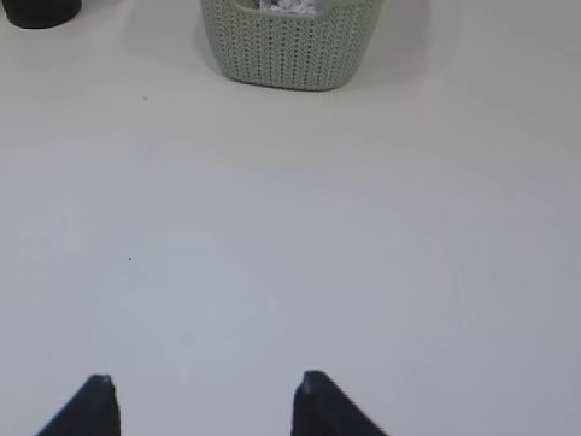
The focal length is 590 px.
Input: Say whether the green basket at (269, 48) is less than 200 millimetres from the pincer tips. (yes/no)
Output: No
